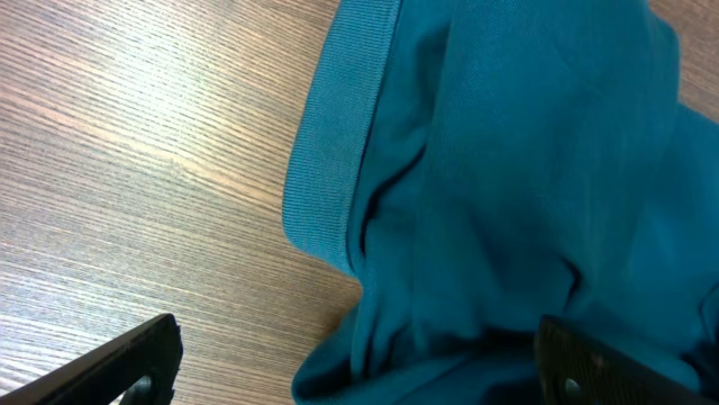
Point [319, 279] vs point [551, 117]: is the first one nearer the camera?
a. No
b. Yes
a.
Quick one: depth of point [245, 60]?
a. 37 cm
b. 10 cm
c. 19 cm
c.
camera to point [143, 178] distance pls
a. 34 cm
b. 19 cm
b.
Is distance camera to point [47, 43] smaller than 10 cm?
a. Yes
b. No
b.
